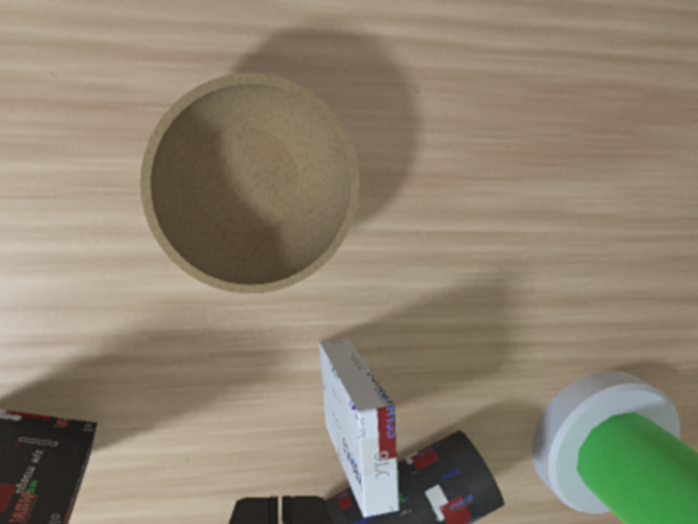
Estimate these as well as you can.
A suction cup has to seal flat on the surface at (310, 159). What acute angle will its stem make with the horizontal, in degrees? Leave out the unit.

37

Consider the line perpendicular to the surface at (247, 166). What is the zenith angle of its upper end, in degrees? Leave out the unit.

0

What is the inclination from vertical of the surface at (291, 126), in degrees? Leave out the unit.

36

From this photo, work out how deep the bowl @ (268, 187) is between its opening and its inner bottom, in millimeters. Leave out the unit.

34

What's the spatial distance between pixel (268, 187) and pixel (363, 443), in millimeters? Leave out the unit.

127

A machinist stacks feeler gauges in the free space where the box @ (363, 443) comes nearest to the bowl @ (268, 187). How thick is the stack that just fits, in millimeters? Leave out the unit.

48

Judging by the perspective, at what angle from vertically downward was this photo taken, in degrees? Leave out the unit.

21

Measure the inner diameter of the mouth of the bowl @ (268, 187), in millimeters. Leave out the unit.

86

